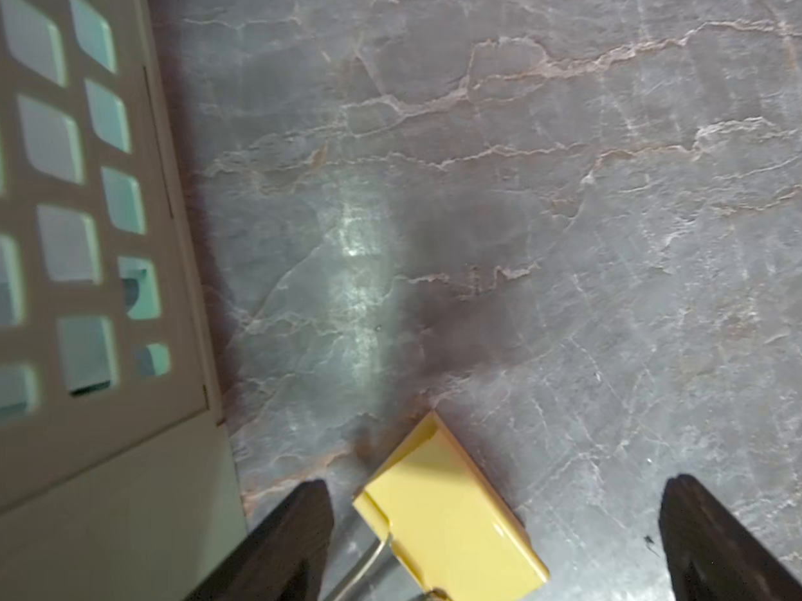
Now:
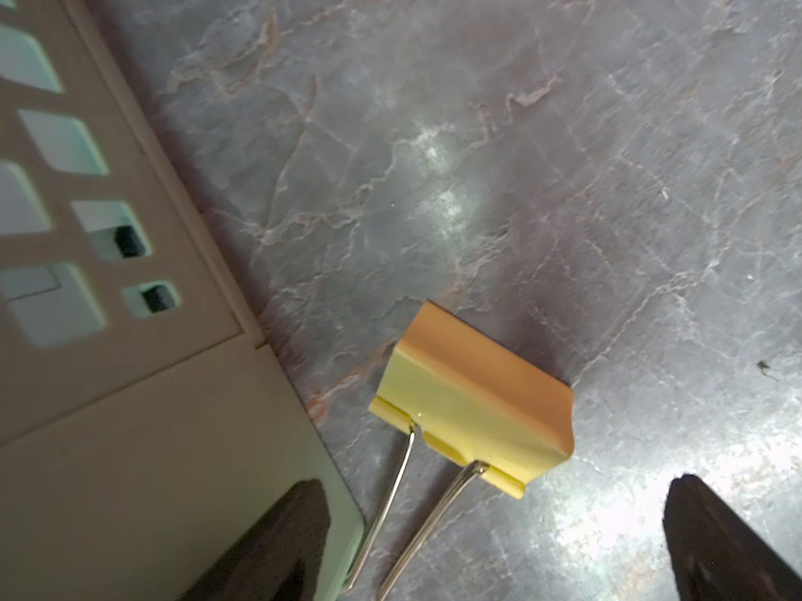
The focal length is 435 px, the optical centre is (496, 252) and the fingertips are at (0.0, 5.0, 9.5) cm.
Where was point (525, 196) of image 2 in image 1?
[491, 350]
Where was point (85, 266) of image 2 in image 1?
[115, 321]
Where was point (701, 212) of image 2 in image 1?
[622, 398]
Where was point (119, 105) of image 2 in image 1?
[165, 174]
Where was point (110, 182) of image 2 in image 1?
[144, 241]
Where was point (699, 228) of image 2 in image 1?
[618, 411]
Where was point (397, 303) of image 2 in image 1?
[356, 417]
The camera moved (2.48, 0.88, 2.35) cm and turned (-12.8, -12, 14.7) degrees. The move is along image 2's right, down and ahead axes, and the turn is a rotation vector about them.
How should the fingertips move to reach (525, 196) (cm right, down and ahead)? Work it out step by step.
Same point in image 1: (491, 350)
Lens distortion: small
Without the rotation = (491, 350) rotated by (12.8, 12, -14.7) degrees = (594, 239)
Parallax in x = 594 - 525 = 69 px
Pixels from centre = 594 - 496 = 98 px
Depth = (focal length * move right - pixels from centre * move ahead) / parallax = (435 * 2.48 - 98 * 2.35) / 69 = (1078.8 - 230.3) / 69 = 848.5 / 69 = 12.3 cm
Right of the camera = (x - centre x) * depth / focal length = (525 - 496) * 12.3 / 435 = 0.8 cm
Down from the camera = (y - centre y) * depth / focal length = (196 - 252) * 12.3 / 435 = -1.6 cm
From the fingertips = (right, down, depth) - fingertips = (0.8, -1.6, 12.3) - (0.0, 5.0, 9.5) = (0.8, -6.6, 2.8) cm
Between the fingers? no
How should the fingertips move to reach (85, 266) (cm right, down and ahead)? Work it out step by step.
Same point in image 1: (115, 321)
Lens distortion: small
Without the rotation = (115, 321) rotated by (12.8, 12, -14.7) degrees = (273, 290)
Parallax in x = 273 - 85 = 188 px
Pixels from centre = 273 - 496 = -223 px
Depth = (focal length * move right - pixels from centre * move ahead) / parallax = (435 * 2.48 - (-223) * 2.35) / 188 = (1078.8 - (-524.05)) / 188 = 1602.85 / 188 = 8.5 cm
Right of the camera = (x - centre x) * depth / focal length = (85 - 496) * 8.5 / 435 = -8.0 cm
Down from the camera = (y - centre y) * depth / focal length = (266 - 252) * 8.5 / 435 = 0.3 cm
From the fingertips = (right, down, depth) - fingertips = (-8.0, 0.3, 8.5) - (0.0, 5.0, 9.5) = (-8.0, -4.7, -1.0) cm
Between the fingers? no
